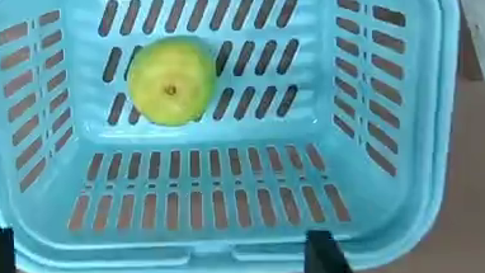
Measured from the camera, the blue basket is 48 cm away.
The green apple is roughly 8 cm across.
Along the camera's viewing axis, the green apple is 43 cm out.
